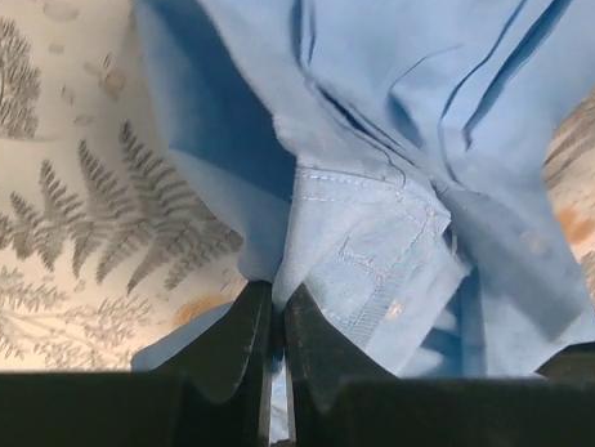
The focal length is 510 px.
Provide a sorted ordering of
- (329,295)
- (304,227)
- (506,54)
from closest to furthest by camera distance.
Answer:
1. (304,227)
2. (329,295)
3. (506,54)

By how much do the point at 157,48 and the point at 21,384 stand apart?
0.601 ft

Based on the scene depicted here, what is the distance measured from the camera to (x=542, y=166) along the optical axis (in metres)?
0.36

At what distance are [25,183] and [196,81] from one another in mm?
86

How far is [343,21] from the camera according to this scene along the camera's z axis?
226mm

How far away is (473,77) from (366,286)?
163 mm

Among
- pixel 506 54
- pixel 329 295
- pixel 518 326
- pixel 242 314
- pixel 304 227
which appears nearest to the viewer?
pixel 242 314

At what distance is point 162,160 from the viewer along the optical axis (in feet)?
0.76

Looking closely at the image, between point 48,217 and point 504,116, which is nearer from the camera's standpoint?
point 48,217

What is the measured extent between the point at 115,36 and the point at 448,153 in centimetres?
18.3

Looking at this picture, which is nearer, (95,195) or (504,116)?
(95,195)

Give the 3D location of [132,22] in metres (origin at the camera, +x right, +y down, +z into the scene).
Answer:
(-0.063, -0.077, 0.191)

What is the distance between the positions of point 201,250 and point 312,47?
12.1 centimetres

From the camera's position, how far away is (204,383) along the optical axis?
73mm

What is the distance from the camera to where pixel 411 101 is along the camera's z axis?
0.26m

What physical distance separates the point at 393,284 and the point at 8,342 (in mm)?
207

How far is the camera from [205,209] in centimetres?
25.9

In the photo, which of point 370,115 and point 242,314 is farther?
point 370,115

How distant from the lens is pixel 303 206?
0.434 ft

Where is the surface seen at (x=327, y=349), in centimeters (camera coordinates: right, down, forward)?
(0.5, 2.2, 9.0)

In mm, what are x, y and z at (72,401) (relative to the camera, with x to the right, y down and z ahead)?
(-15, 11, 32)

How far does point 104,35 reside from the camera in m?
0.19

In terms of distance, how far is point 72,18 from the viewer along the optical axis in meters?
0.18
